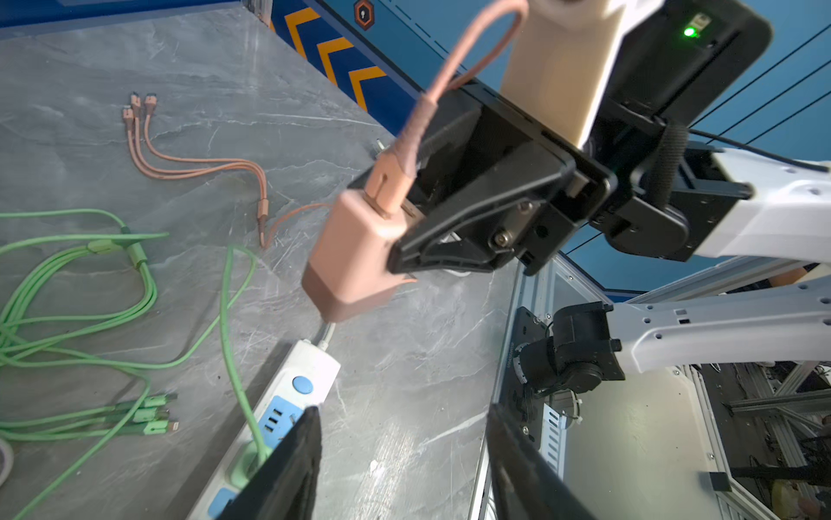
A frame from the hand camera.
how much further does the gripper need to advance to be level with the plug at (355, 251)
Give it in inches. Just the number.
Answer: 1.3
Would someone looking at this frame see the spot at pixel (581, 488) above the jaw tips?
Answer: no
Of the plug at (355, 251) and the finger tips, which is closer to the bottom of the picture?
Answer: the finger tips
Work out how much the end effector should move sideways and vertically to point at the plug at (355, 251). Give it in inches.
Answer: 0.7 to the left, 1.6 up
